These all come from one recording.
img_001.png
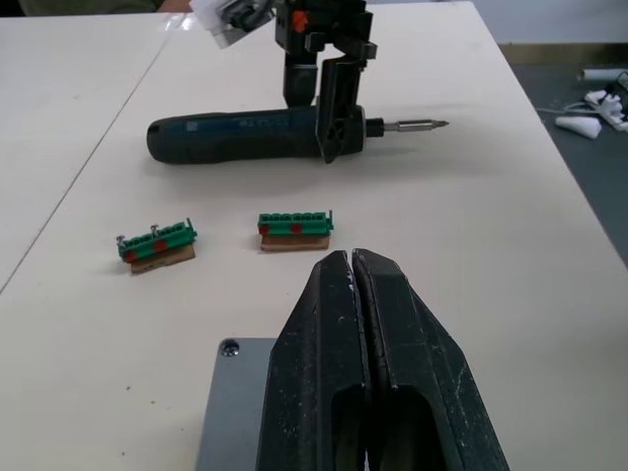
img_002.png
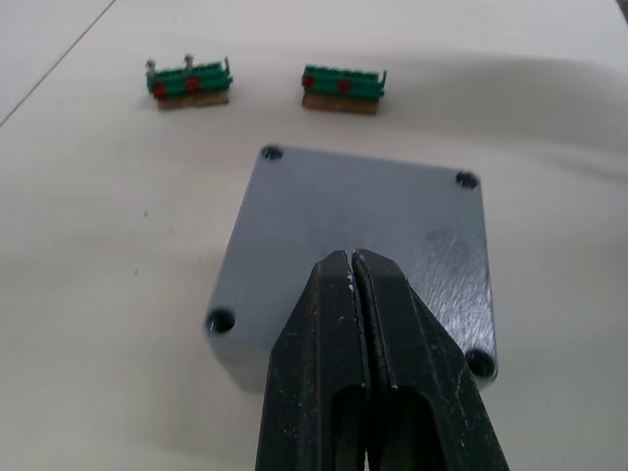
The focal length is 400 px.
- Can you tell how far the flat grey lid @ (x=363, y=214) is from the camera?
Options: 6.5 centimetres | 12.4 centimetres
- 12.4 centimetres
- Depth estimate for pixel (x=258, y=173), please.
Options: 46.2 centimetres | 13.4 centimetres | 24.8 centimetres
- 13.4 centimetres
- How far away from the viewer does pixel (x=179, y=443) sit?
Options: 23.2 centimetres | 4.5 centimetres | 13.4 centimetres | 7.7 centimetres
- 13.4 centimetres
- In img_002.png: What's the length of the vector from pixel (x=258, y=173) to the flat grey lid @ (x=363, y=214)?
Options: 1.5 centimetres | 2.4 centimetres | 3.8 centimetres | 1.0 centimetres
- 3.8 centimetres
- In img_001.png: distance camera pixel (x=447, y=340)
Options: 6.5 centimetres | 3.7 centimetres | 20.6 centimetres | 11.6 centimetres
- 6.5 centimetres
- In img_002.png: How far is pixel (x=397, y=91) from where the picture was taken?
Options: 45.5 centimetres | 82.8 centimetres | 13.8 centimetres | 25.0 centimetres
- 25.0 centimetres
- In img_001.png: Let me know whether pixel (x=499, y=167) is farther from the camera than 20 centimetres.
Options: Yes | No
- Yes
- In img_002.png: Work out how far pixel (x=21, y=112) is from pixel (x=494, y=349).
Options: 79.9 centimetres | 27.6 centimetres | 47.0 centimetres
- 27.6 centimetres
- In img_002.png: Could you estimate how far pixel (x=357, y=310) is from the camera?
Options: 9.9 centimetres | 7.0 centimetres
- 7.0 centimetres
